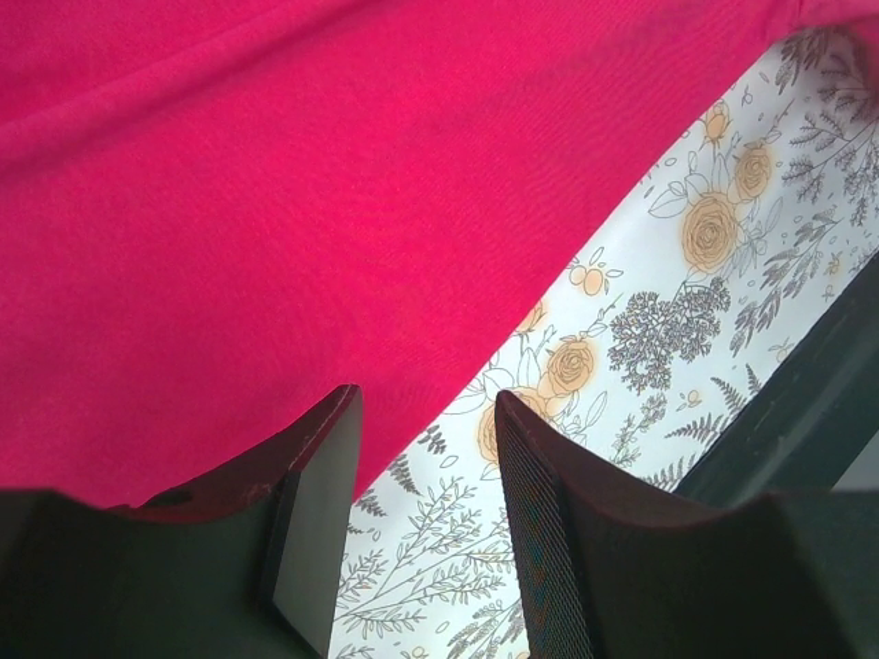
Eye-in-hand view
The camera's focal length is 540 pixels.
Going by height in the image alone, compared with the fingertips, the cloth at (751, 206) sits higher.
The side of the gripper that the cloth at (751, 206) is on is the right.
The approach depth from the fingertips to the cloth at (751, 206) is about 6.2 in.
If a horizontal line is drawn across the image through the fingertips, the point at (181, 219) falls above it.
